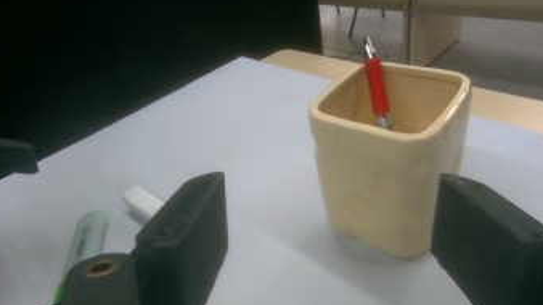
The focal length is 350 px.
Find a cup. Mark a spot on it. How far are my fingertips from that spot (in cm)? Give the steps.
Where the fingertips would meet: at (325, 192), depth: about 11.2 cm
Cup: at (392, 172), depth: about 19.9 cm
Ahead = object depth - fingertip depth = 19.9 - 11.2 = 8.7 cm
Right of the fingertips: about 4.5 cm
Down from the fingertips: about -0.6 cm
Total distance = sqrt(ahead^2 + right^2 + down^2) = sqrt(8.7^2 + 4.5^2 + (-0.6)^2) = 9.8 cm
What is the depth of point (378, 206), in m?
0.225
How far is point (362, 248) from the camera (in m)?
0.268
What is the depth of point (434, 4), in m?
1.537
